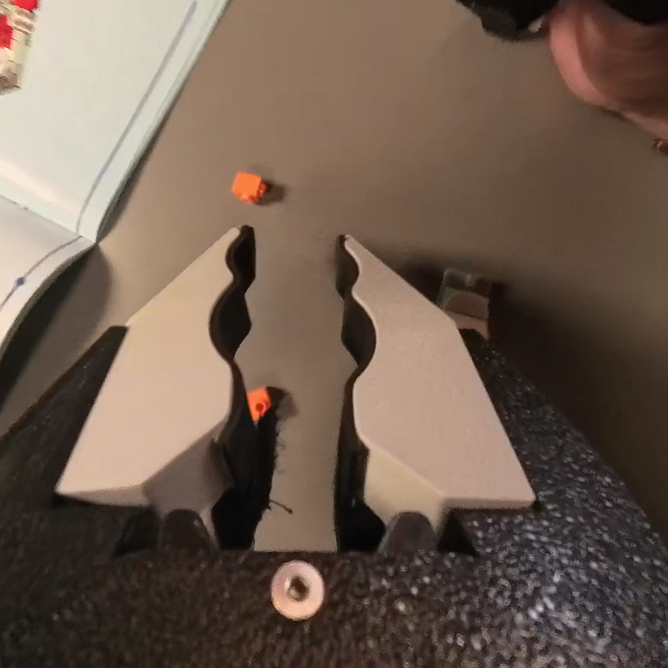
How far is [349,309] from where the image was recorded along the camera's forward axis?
0.105 metres

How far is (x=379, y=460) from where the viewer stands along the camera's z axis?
7.2 centimetres

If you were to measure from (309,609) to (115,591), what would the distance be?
2.2 centimetres

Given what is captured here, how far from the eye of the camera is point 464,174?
0.583 ft

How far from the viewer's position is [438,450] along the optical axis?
0.243ft

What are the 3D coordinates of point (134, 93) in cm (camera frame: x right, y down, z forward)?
(-8.4, -10.2, 16.9)

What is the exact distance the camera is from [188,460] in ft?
0.225

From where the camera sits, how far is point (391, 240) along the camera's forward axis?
0.578 ft

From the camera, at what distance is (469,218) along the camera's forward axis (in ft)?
0.583

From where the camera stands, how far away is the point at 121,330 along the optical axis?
3.55 inches

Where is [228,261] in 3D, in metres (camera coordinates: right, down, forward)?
(-0.028, -0.020, 0.114)

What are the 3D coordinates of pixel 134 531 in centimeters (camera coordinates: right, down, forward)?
(-2.8, 2.7, 6.2)

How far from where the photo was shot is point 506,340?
17.8 centimetres

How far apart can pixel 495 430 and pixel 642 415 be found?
13.5 cm

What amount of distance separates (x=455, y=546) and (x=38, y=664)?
5.2 cm
